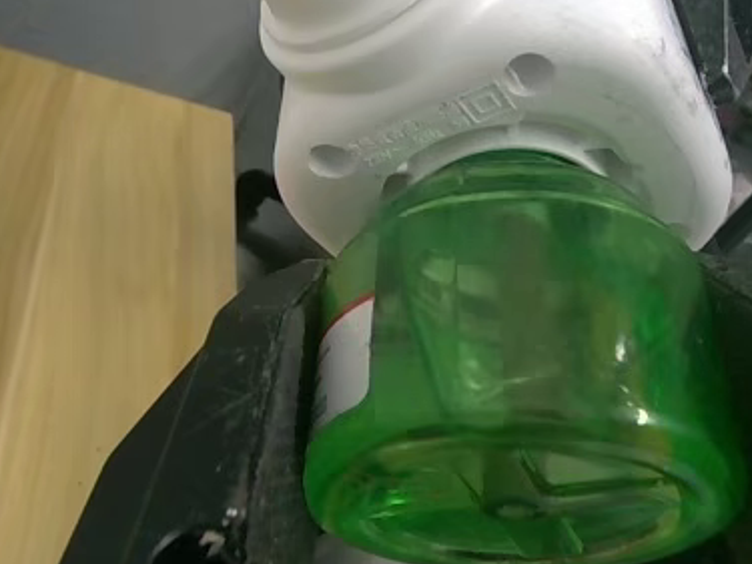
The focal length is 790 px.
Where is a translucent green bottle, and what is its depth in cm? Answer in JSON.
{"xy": [510, 376], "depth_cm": 6.7}
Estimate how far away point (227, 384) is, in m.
0.07
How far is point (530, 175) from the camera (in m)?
0.08
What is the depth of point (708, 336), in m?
0.08
